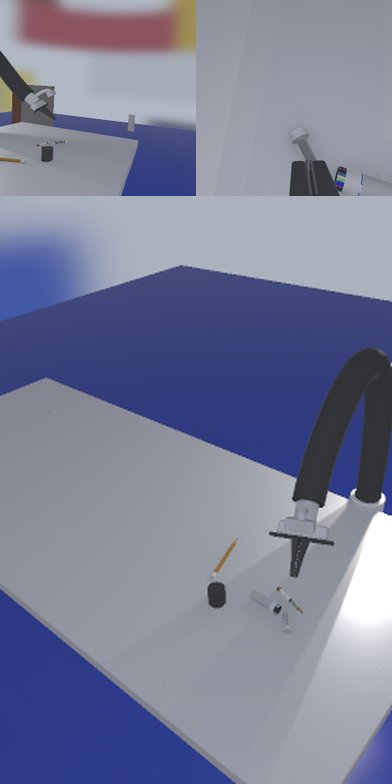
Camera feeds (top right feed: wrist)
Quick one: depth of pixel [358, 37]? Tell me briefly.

Close to 27.5 centimetres.

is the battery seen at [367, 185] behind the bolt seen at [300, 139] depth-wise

No.

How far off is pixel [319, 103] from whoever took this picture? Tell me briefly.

Close to 23.4 centimetres.

